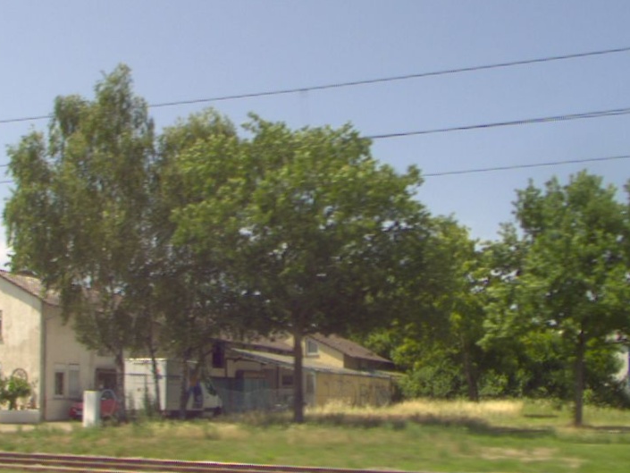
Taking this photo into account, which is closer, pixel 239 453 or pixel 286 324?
pixel 239 453

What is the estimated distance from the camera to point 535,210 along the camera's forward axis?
37.2 m

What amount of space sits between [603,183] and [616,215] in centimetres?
318

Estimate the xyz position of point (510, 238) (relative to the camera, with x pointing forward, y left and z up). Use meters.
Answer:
(38.47, -8.14, -0.16)

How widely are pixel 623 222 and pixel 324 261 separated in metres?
11.8

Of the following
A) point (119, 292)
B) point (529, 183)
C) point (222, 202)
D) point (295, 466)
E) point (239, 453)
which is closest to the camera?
point (295, 466)

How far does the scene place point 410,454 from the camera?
19670mm

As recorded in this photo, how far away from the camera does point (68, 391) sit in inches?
1662

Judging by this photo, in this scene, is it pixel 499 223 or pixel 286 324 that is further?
pixel 499 223

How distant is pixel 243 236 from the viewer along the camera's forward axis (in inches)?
1203

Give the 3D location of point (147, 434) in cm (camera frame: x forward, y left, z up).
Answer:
(2249, 443, -499)

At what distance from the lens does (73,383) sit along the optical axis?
42.7m

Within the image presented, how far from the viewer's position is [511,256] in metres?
38.0

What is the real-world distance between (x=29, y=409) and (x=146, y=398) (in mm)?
9074

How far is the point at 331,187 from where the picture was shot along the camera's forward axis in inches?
1129

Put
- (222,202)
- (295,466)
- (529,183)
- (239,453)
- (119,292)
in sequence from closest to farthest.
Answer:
(295,466) → (239,453) → (222,202) → (119,292) → (529,183)

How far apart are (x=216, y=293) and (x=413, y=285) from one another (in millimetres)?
7969

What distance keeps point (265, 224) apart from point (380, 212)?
5643 millimetres

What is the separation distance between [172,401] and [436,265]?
43.8ft

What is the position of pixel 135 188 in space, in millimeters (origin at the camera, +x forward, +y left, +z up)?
(31259, 6429, 1658)

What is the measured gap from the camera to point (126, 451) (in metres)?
20.9

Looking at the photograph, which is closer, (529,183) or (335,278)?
(335,278)

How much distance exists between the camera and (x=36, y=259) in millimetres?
29599
